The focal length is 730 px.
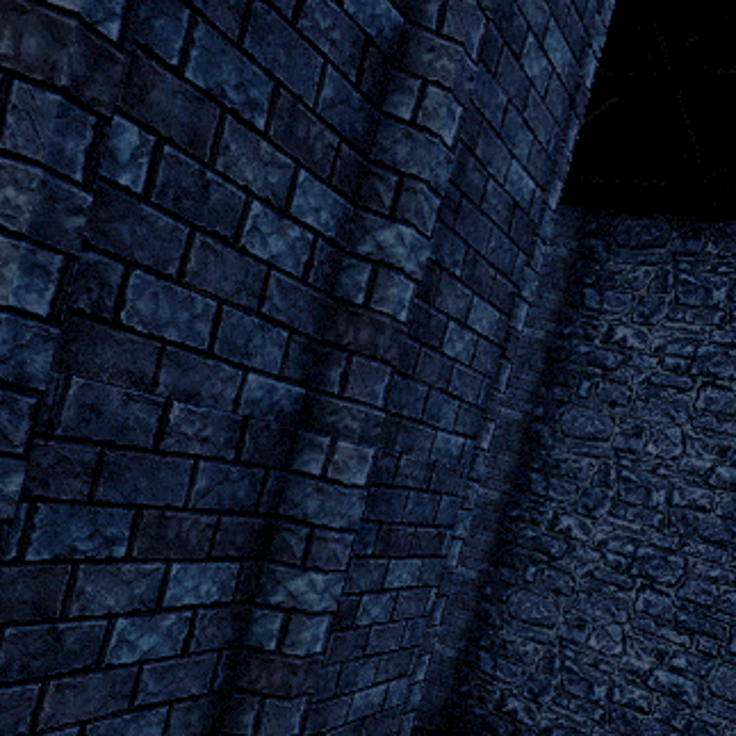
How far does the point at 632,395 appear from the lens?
1230 cm

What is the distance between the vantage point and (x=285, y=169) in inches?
107

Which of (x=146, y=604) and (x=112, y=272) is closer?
(x=112, y=272)

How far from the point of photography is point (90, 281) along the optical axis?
2.17 metres

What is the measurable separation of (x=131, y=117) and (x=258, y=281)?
2.23 ft

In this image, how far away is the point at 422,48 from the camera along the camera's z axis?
10.3ft

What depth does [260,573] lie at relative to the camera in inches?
115

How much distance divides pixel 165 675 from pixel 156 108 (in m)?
1.90

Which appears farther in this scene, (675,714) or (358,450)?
(675,714)

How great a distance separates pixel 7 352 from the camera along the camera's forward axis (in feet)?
6.52

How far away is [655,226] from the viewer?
42.0ft

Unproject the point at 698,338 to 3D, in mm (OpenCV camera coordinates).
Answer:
(5477, -423, 11939)

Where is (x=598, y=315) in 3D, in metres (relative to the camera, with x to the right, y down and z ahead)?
(4.11, -0.84, 12.98)

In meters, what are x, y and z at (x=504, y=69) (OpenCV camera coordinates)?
(0.69, -1.43, 3.82)

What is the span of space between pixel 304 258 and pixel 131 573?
1302 mm

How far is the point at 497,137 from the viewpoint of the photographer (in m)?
3.89

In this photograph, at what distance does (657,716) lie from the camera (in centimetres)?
1082

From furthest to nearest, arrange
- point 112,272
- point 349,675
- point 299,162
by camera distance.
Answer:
point 349,675, point 299,162, point 112,272

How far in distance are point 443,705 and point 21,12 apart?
42.5 ft

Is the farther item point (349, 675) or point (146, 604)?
point (349, 675)

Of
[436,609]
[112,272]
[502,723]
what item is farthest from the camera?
[502,723]

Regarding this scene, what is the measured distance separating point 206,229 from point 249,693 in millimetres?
1838

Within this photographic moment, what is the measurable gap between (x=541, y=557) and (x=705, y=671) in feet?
10.6
